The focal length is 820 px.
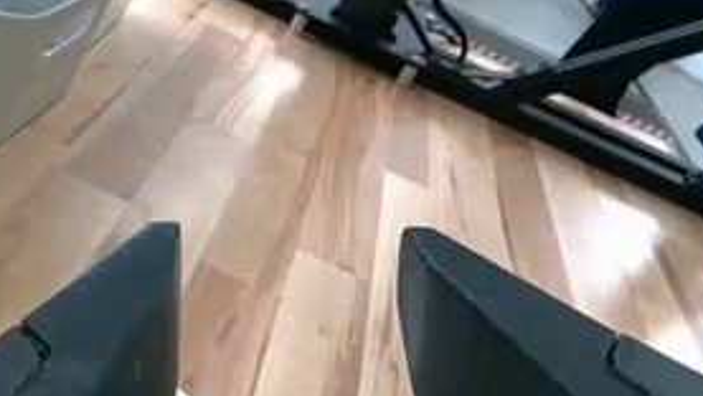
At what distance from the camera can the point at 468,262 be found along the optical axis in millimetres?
97

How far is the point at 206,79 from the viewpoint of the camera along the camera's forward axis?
57.3cm

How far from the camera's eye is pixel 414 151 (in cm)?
63.3

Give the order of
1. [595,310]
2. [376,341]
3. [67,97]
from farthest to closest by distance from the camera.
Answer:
[595,310], [67,97], [376,341]

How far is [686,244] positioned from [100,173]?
50.7 cm

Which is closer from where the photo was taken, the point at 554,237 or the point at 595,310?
the point at 595,310

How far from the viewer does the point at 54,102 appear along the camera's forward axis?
446 millimetres

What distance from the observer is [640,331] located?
1.795 feet

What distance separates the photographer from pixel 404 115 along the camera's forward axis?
68.9cm

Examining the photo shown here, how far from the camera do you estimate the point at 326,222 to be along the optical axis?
0.48m

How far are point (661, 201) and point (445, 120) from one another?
0.709 feet

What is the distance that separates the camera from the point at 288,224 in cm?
46.1

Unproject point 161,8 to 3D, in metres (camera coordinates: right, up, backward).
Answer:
(-0.156, 0.155, -0.650)

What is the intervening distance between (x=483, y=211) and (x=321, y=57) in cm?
21.8

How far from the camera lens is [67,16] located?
382 millimetres

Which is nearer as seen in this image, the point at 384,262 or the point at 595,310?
the point at 384,262

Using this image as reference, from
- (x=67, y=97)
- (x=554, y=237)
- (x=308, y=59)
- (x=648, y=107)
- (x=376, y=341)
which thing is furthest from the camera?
(x=648, y=107)

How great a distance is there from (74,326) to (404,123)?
0.61 metres

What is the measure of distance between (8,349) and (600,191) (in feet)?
2.34

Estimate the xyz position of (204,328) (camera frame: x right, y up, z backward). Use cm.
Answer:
(-6.5, -5.6, -35.6)

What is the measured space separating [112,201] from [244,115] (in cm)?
16.9

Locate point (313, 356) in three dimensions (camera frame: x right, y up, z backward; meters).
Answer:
(-0.019, -0.070, -0.376)

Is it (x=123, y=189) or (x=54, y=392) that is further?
(x=123, y=189)
